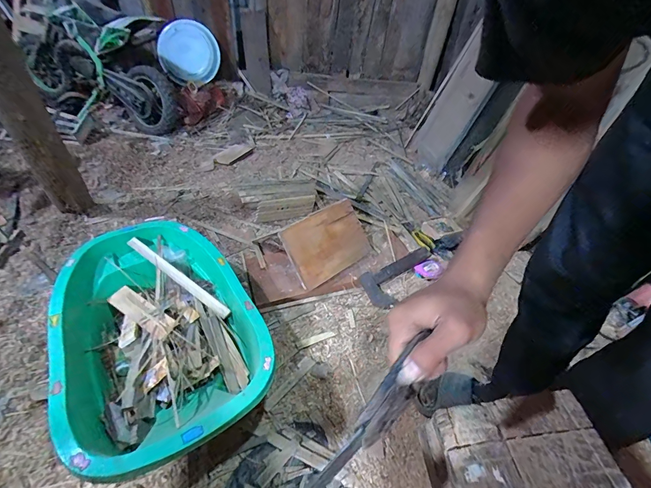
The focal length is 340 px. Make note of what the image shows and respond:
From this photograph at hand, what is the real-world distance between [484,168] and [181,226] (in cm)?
113.9

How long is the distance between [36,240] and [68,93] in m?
1.186

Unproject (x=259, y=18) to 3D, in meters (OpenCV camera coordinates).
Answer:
(-0.428, -1.477, 2.234)

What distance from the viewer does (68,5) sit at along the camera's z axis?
1738 mm

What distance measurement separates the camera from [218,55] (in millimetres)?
2295

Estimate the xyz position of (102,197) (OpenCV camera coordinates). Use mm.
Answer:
(-922, -192, 1415)

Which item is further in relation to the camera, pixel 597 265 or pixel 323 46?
pixel 323 46

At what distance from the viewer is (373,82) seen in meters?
2.444

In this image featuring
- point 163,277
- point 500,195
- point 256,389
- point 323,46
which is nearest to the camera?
point 500,195

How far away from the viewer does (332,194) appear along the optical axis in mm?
1507

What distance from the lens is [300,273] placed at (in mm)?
1020

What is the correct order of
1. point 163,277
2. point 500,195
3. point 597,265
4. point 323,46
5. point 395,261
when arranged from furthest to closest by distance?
point 323,46
point 395,261
point 163,277
point 597,265
point 500,195

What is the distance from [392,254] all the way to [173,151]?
1.287 metres

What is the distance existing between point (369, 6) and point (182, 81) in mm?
1290

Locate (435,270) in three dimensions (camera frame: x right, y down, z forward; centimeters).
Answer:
(35.9, 8.9, 111.9)

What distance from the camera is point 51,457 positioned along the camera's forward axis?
2.420ft

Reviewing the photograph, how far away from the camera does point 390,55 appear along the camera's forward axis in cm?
236.2

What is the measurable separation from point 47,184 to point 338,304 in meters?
1.088

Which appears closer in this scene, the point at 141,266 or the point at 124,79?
the point at 141,266

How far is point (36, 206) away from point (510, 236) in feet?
5.650

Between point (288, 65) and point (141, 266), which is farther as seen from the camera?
point (288, 65)

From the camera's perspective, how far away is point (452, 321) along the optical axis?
276 mm

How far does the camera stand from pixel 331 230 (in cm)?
108.6
